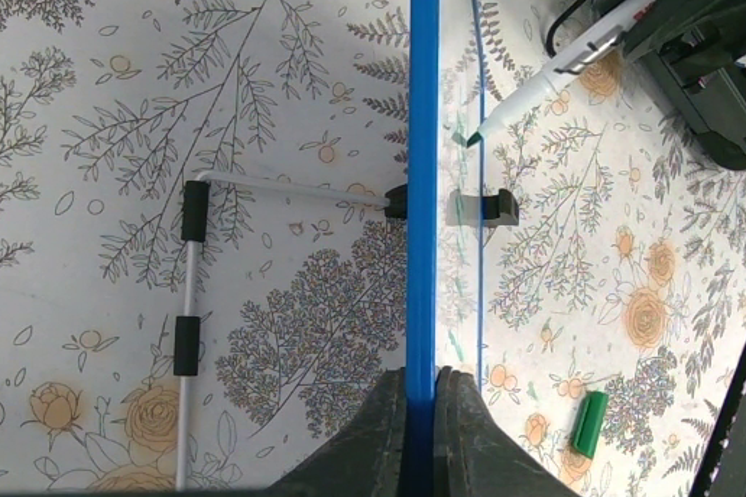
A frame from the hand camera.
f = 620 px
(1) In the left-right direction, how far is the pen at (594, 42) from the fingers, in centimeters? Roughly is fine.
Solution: 5 centimeters to the right, more or less.
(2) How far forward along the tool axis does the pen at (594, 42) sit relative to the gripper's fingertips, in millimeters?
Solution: That'd be 117 millimeters.
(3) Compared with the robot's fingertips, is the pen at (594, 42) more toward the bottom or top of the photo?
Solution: The pen at (594, 42) is closer to the top edge than the robot's fingertips.
